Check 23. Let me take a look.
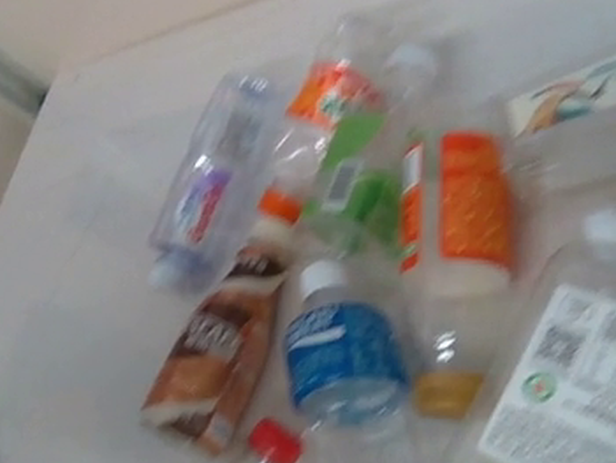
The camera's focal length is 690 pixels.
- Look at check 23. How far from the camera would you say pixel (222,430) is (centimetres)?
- 41.6 centimetres
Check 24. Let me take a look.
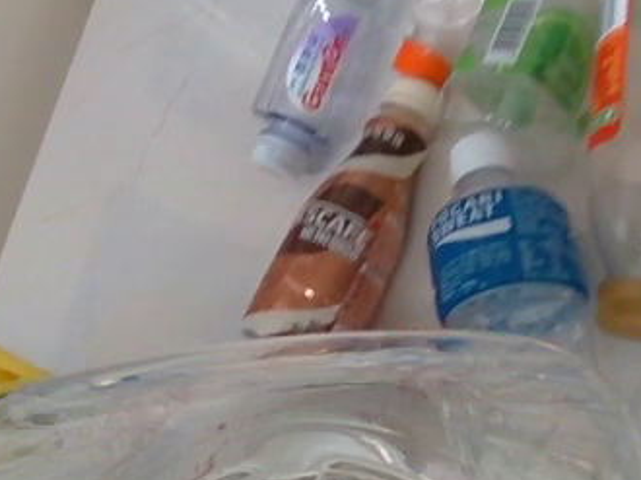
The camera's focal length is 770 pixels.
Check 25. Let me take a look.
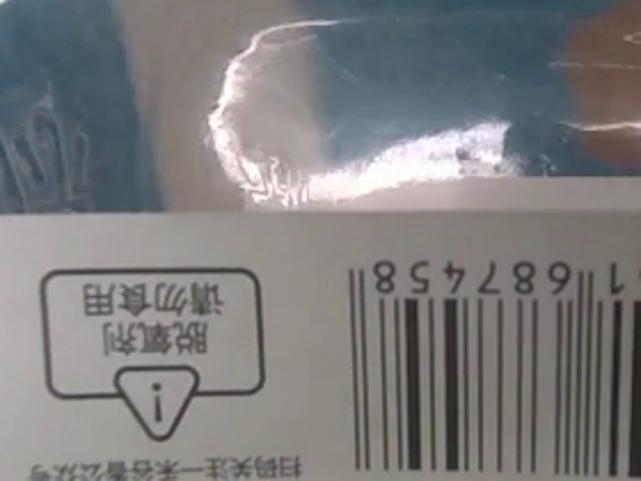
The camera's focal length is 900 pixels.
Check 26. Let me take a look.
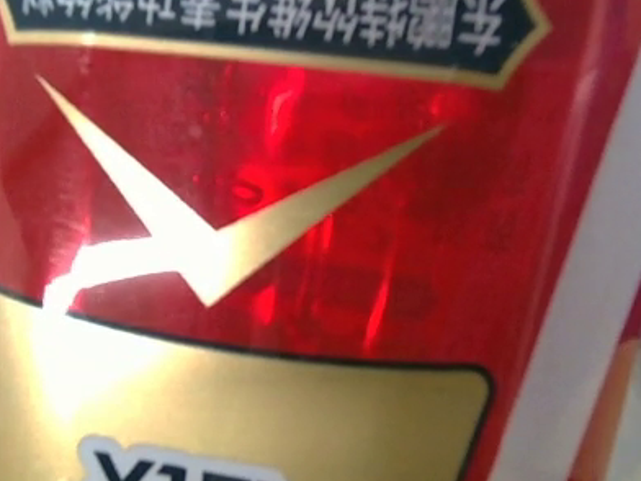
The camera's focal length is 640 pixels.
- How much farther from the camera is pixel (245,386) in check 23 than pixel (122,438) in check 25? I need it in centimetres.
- 37.4 centimetres
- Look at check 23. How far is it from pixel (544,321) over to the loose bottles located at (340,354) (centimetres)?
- 10.1 centimetres
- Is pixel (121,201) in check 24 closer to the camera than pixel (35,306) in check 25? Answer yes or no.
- no
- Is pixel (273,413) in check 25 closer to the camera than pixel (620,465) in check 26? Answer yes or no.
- yes
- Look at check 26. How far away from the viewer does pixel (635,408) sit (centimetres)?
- 60.6 centimetres
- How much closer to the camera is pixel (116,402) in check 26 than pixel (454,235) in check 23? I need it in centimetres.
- 31.0 centimetres
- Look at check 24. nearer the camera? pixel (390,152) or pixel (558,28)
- pixel (558,28)
